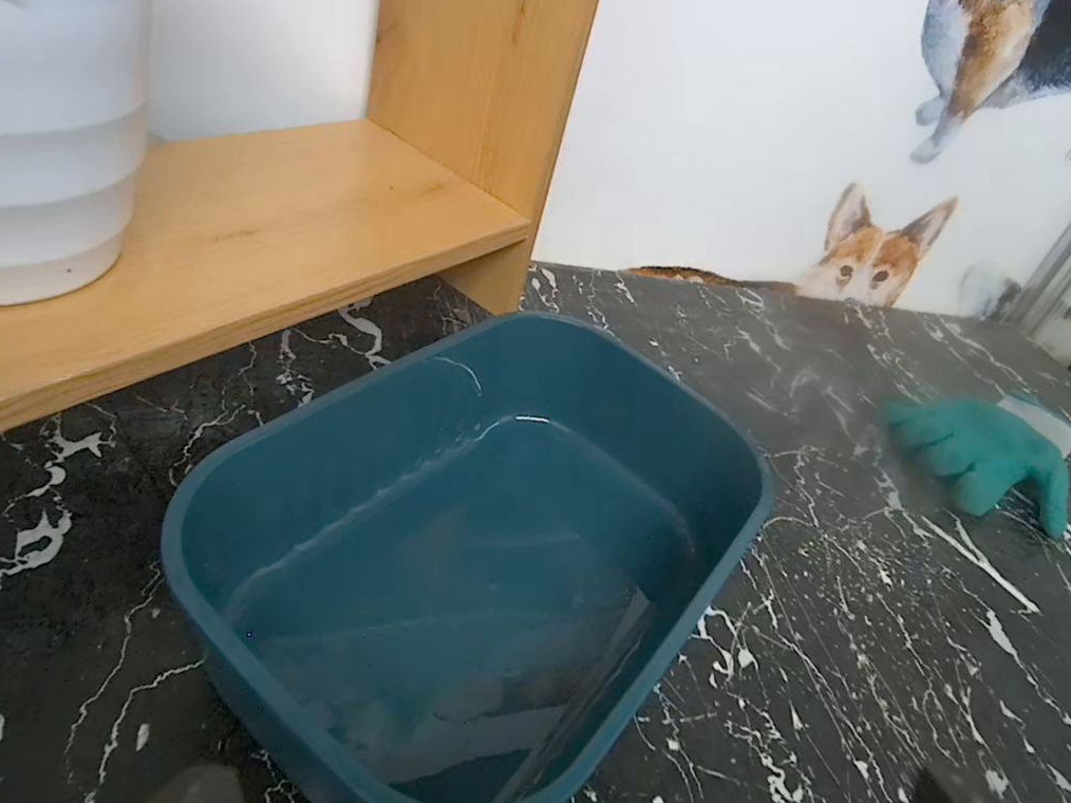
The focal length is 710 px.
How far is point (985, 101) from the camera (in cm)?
64.2
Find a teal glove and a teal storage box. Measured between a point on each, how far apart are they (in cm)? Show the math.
Teal glove: at (973, 442), depth ≈ 51.8 cm
Teal storage box: at (451, 557), depth ≈ 32.2 cm
Gap in the image plane ≈ 34.8 cm
Depth gap = 51.8 − 32.2 = 19.6 cm
Total distance = √(gap in the image plane² + depth gap²) = √(34.8² + 19.6²) = 39.9 cm
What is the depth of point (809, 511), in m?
0.43
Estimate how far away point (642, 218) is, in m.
0.61
